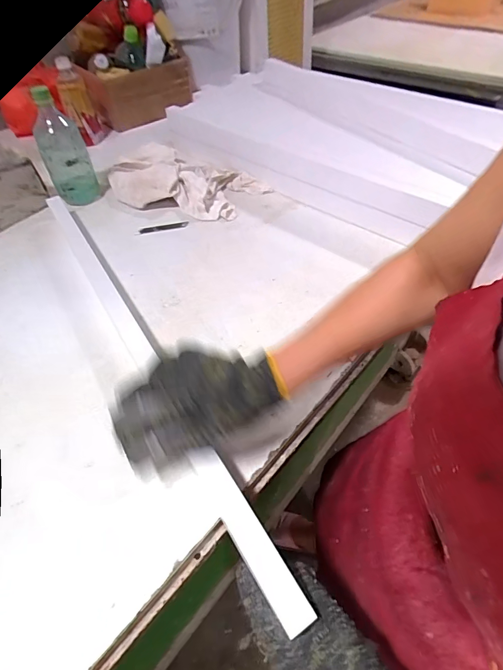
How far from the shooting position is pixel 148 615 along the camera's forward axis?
361 mm

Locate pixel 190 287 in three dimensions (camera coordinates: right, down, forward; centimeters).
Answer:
(-9.8, -7.7, 63.3)

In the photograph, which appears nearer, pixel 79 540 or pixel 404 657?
pixel 404 657

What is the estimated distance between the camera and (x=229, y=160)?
2.840 feet

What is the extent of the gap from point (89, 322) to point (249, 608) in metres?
0.437

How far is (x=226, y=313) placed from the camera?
1.920 feet

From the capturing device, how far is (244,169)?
0.848m

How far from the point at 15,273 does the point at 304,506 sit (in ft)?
3.265

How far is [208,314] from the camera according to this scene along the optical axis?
58.8 centimetres

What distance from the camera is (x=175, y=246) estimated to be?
71.1 centimetres

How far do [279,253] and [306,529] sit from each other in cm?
80.7

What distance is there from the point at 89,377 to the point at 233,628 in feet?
2.900

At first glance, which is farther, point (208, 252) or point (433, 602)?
point (208, 252)

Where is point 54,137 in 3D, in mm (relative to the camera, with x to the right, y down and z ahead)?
(-406, -407, 804)

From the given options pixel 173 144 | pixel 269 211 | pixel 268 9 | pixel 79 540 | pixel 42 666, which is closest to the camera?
pixel 42 666

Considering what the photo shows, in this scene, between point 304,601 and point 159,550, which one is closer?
point 304,601

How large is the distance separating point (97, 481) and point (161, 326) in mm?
231

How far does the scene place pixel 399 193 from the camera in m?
0.647

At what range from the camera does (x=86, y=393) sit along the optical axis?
0.518m

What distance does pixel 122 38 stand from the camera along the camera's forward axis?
1186 millimetres

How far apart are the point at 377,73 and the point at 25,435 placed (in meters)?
1.927

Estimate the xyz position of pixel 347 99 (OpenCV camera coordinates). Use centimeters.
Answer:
(22.5, -55.2, 91.1)

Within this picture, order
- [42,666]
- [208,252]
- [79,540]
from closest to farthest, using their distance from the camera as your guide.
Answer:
[42,666] → [79,540] → [208,252]
